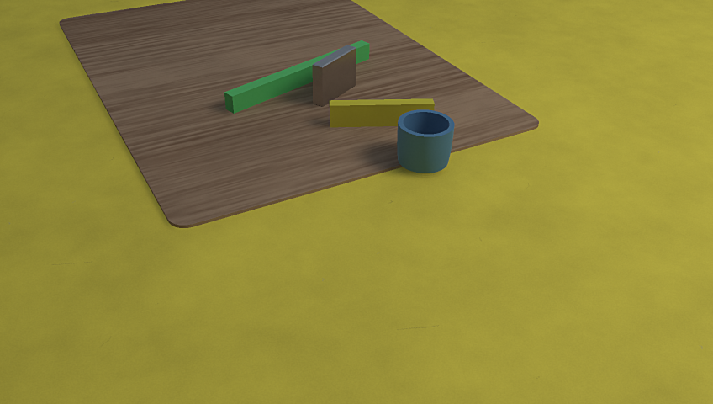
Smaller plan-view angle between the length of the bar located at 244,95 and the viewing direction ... 43°
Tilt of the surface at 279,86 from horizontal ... 90°
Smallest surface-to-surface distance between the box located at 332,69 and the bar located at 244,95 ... 2.3cm
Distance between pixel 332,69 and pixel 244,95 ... 7.7cm
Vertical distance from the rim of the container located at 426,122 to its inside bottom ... 2.8cm
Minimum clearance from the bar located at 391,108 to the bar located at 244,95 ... 6.5cm
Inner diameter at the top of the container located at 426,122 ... 3.4cm
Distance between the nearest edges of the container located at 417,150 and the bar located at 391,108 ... 3.2cm
